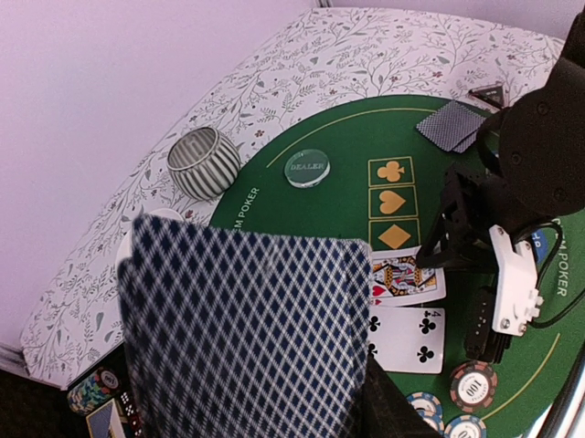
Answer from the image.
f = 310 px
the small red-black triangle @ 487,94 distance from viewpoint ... 15in
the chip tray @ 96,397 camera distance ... 11in
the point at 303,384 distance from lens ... 3in
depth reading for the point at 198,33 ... 22in
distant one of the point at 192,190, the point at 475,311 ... the point at 192,190
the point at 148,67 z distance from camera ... 20in
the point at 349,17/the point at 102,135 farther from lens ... the point at 349,17
